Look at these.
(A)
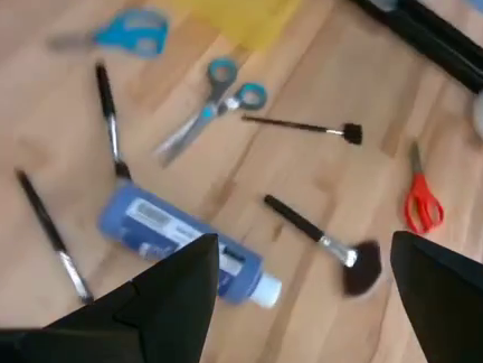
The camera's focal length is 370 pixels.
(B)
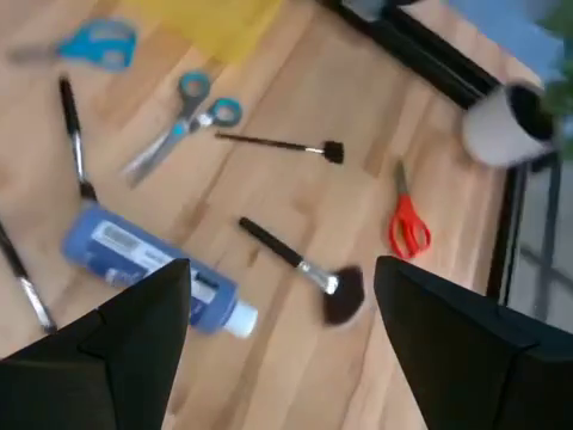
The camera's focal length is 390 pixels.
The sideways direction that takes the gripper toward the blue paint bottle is left.
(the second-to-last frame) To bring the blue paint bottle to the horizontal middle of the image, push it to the right.
